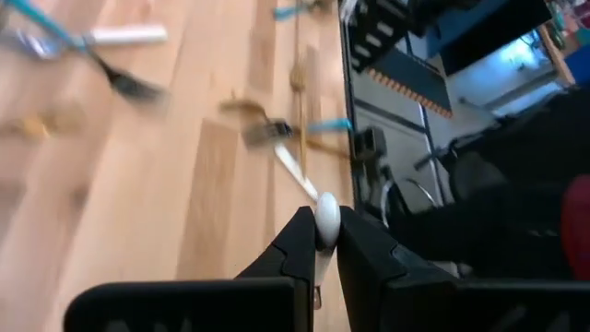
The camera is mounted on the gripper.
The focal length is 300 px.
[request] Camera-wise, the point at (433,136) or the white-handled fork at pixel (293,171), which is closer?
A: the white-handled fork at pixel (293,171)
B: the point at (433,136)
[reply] A
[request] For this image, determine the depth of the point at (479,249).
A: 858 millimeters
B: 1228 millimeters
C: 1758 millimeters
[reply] A
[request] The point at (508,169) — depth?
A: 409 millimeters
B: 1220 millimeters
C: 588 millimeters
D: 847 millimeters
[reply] B
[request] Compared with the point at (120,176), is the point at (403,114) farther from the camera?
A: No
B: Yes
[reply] B
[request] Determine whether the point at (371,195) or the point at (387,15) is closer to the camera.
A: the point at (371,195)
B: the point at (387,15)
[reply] A
